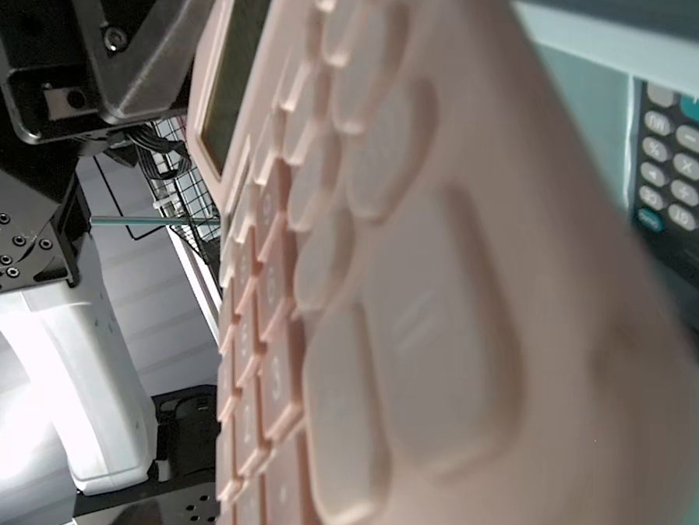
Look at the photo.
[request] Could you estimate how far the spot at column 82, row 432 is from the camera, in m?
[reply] 0.346 metres
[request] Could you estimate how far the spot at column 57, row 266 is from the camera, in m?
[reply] 0.276 metres
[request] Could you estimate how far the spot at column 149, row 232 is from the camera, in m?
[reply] 0.650 metres
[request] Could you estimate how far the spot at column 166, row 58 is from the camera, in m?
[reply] 0.147 metres
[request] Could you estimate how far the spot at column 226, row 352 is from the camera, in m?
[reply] 0.131 metres
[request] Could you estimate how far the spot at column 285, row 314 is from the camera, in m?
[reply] 0.092 metres
